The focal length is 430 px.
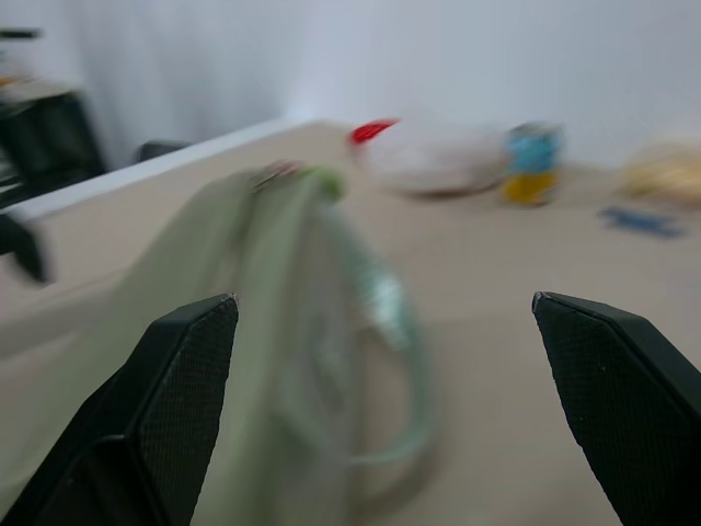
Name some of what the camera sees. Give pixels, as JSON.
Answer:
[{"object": "pouch", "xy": [274, 285]}]

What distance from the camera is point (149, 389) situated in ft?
0.20

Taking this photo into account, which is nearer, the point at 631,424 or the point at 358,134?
the point at 631,424

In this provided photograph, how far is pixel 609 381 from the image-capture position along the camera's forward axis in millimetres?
74

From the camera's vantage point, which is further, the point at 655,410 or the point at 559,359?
the point at 559,359

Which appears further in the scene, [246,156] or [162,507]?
[246,156]

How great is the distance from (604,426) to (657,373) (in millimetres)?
17

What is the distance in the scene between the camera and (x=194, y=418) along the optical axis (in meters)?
0.07

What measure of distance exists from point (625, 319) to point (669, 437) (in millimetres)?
21

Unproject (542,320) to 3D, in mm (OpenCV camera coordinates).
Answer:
(45, 13, 98)

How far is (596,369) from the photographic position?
0.254 feet

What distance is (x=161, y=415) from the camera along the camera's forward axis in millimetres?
63

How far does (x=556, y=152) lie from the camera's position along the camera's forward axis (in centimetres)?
50.9

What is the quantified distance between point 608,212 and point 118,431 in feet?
1.78

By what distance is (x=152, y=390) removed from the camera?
0.203 ft

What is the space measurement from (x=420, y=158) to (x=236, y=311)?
0.49 meters

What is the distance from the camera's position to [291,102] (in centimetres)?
95.0

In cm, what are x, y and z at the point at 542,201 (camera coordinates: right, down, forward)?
(23.9, -7.6, 52.2)
